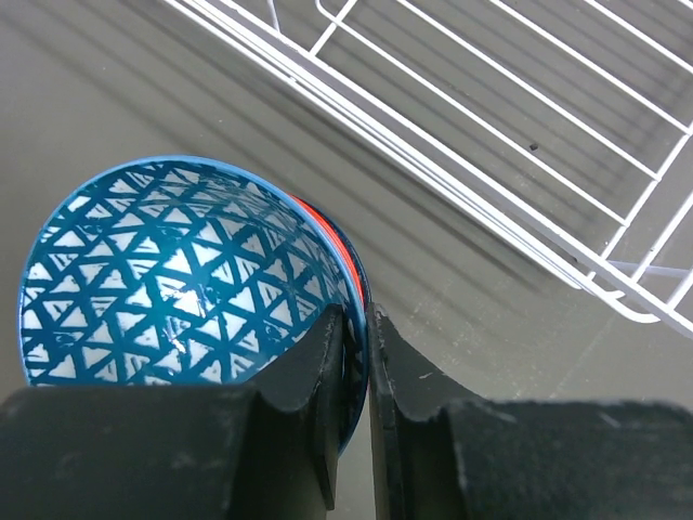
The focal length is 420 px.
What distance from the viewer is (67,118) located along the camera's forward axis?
26.0 cm

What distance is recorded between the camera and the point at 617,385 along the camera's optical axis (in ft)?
0.783

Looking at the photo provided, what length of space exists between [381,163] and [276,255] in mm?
103

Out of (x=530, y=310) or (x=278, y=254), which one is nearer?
(x=278, y=254)

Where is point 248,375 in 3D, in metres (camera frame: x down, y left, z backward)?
(0.051, 0.046, -0.187)

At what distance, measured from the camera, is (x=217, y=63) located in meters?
0.257

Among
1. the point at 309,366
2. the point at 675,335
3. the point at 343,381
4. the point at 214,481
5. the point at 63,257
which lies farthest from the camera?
the point at 675,335

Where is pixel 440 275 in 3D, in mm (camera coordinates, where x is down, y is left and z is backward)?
(9, -51, -246)

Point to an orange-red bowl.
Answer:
(342, 251)

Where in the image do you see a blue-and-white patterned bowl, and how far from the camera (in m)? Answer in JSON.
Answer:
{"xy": [173, 282], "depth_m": 0.183}

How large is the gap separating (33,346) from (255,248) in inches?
3.52

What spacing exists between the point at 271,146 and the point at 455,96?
11.3 cm

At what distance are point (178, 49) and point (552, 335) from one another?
283 mm

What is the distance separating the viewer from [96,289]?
170 millimetres

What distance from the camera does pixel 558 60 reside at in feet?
0.813

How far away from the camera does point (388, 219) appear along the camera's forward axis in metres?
0.249

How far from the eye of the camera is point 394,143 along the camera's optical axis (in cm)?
24.8

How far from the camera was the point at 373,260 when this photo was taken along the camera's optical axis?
24.8 centimetres

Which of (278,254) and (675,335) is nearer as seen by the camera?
(278,254)
